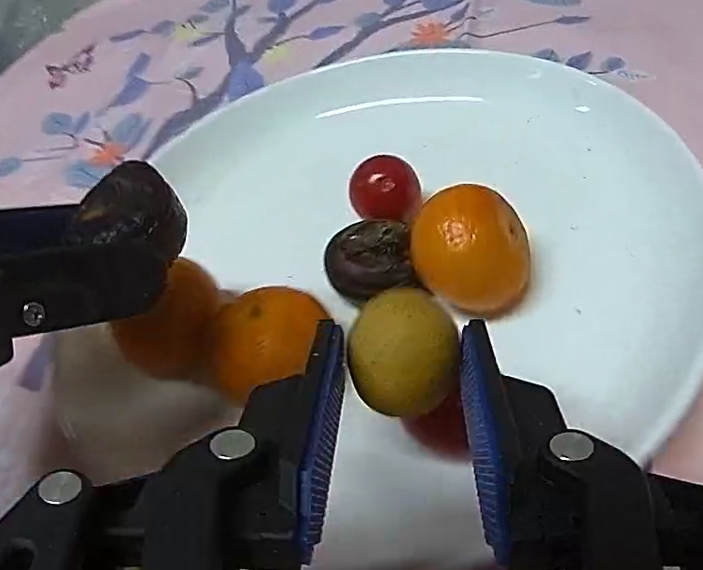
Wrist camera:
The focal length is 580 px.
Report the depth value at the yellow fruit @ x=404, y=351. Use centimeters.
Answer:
Roughly 11.8cm.
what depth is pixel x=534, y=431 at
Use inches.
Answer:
Roughly 3.5in.
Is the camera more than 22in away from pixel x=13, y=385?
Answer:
No.
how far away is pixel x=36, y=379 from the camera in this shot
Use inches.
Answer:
Roughly 9.3in.
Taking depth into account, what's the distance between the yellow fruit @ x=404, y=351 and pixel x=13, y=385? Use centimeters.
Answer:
Roughly 21.1cm.
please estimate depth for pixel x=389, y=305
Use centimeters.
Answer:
Roughly 12.8cm.
